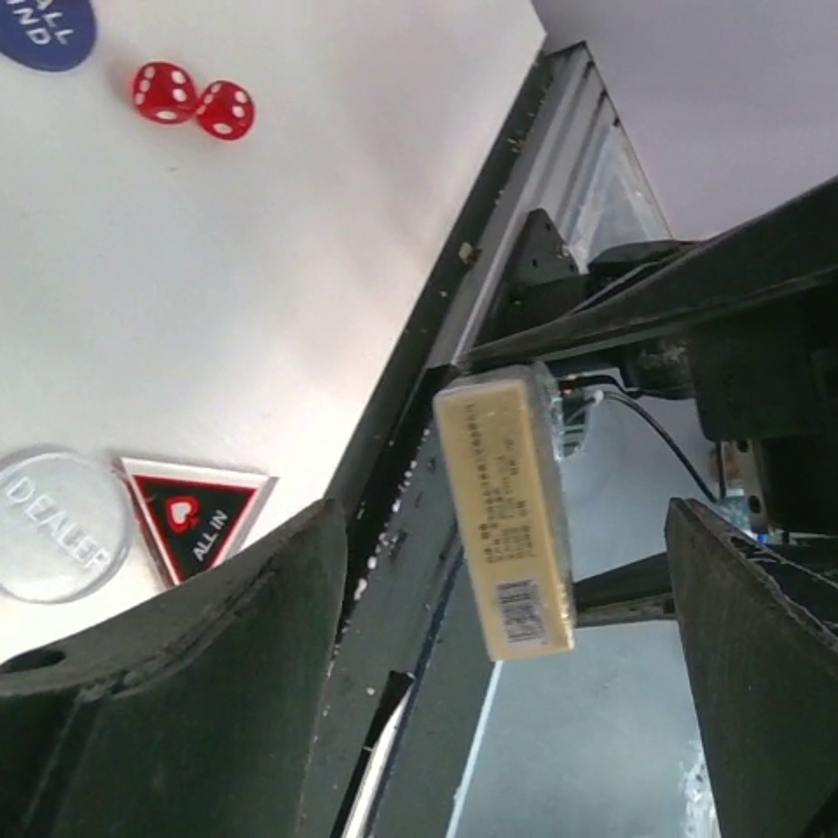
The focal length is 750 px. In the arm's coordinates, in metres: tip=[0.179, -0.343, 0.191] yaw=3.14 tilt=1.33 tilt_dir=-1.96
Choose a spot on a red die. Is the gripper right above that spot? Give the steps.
Red die: at (163, 86)
Where the gripper would land: (48, 549)
Gap right in the image ≈ 0.010 m
Gap up in the image ≈ 0.176 m
Image right, in the arm's axes = (cos(yaw), sin(yaw)) = (cos(3.14), sin(3.14)) = (-1.000, 0.002)
Image up, in the arm's axes = (-sin(yaw), cos(yaw)) = (-0.002, -1.000)
Move = gap right × image right + gap up × image up = 0.010 × (-1.000, 0.002) + 0.176 × (-0.002, -1.000) = (-0.010, -0.176) m
Goal = tip + move = (0.179, -0.343) + (-0.010, -0.176) = (0.169, -0.519) m
Distance to move = √((-0.010)² + (-0.176)²) = 0.176 m
Lined up (within 0.02 m)? 0.176 ≥ 0.02, so no
